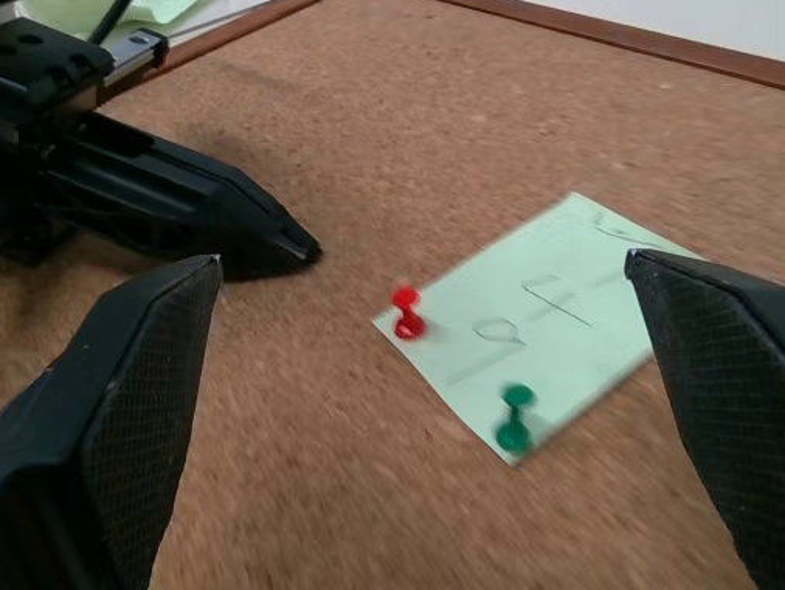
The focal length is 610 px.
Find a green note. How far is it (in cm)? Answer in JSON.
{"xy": [539, 314], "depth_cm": 15.5}
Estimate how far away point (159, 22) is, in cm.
35.0
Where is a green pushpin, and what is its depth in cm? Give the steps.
Location: (518, 396)
Endpoints: (512, 452), (519, 384)
Size in the image = √((519 - 512)² + (452 - 384)²) = 68 px
True size ≈ 1.5 cm
Depth = focal length · true size / size in the image = 610 · 1.5 / 68 = 13.5 cm
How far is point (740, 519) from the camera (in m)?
0.07
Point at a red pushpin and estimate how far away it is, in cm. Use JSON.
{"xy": [408, 326], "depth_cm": 15.2}
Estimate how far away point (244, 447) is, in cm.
13.5
